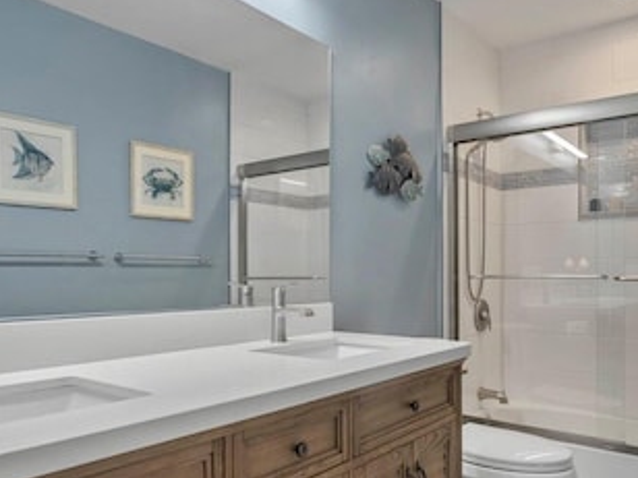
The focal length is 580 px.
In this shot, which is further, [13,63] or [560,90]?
[560,90]

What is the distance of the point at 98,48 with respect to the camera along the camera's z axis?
1459mm

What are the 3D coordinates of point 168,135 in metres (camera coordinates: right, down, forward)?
(-0.40, -0.27, 1.60)

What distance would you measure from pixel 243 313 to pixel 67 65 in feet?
2.67

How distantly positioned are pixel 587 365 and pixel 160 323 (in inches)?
87.6

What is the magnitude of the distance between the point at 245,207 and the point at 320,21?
2.58 ft

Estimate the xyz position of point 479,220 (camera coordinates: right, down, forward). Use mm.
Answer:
(851, -94, 3046)

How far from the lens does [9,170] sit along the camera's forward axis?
1.28m

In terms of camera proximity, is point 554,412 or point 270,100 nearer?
point 270,100

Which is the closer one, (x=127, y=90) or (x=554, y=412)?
(x=127, y=90)

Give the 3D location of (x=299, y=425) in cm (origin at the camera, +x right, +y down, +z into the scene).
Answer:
(-4, 36, 111)

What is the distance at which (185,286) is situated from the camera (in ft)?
5.35

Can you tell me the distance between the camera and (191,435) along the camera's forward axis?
0.90 m

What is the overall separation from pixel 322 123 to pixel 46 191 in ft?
3.39

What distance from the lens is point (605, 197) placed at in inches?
112

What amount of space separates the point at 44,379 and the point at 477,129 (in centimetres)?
228

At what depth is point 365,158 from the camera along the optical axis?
2.33 metres

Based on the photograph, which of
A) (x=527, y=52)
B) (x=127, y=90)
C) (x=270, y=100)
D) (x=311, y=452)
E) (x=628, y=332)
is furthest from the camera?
(x=527, y=52)

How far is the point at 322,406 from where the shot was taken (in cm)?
116

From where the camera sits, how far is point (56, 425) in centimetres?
79

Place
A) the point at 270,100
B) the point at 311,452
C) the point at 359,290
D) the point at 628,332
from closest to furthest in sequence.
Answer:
the point at 311,452 → the point at 270,100 → the point at 359,290 → the point at 628,332

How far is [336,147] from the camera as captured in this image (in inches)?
85.6

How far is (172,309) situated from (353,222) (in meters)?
0.88
